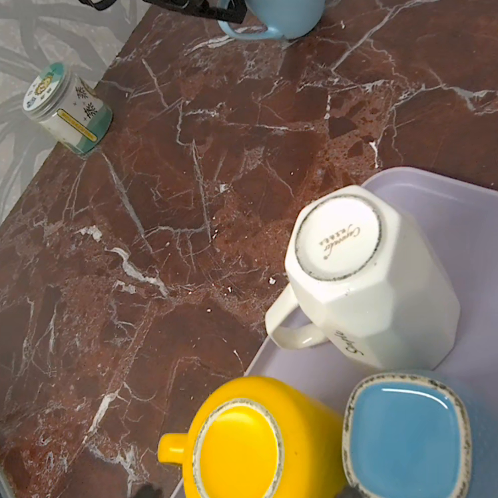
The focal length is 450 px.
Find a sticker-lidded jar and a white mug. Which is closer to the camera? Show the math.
Sticker-lidded jar: pixel (59, 102), depth ≈ 57.9 cm
White mug: pixel (370, 285), depth ≈ 21.1 cm
Comparison: 21.1 < 57.9
Answer: white mug
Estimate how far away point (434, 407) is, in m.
0.179
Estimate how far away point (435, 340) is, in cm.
26.3
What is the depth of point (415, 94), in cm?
38.3
